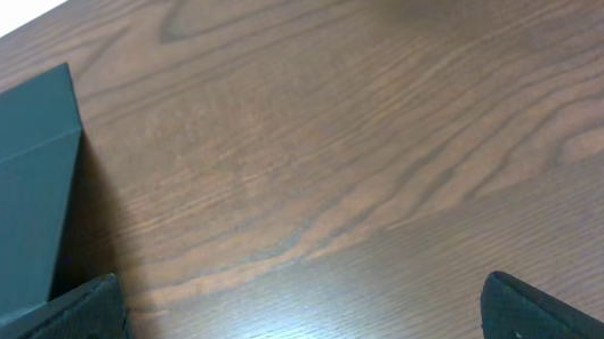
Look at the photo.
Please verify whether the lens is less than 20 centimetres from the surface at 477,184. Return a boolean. False
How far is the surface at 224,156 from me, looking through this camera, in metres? It's about 0.346 metres away.
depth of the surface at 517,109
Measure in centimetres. 30.1 centimetres.
